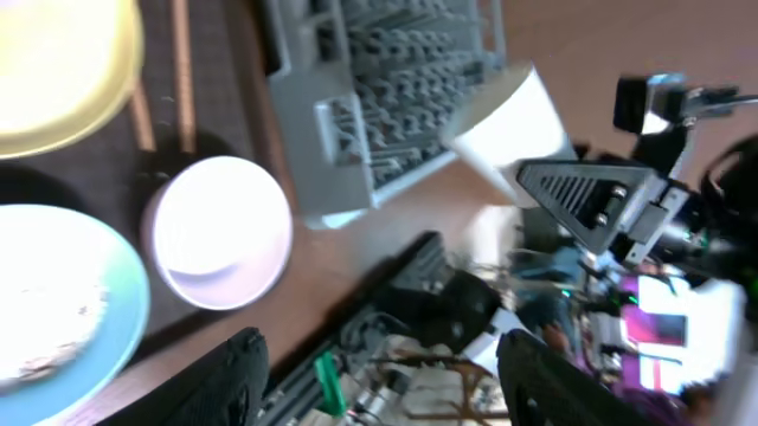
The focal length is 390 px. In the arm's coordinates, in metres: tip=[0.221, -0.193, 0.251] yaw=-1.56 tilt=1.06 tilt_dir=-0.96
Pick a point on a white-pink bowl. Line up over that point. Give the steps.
White-pink bowl: pixel (220, 231)
Going straight down, the gripper lands at: (41, 277)
Offset right in the picture ≈ 0.122 m
Offset up in the picture ≈ 0.031 m
Picture right, in the arm's axes = (cos(yaw), sin(yaw)) = (cos(-1.56), sin(-1.56)) = (0.011, -1.000)
Picture up, in the arm's axes = (-sin(yaw), cos(yaw)) = (1.000, 0.011)
Move = offset right × picture right + offset up × picture up = 0.122 × (0.011, -1.000) + 0.031 × (1.000, 0.011) = (0.032, -0.122) m
New position = tip + move = (0.221, -0.193) + (0.032, -0.122) = (0.253, -0.315) m
Distance to move = √(0.032² + (-0.122)²) = 0.126 m
Lined up before moving (within 0.02 m)? 0.126 ≥ 0.02, so no
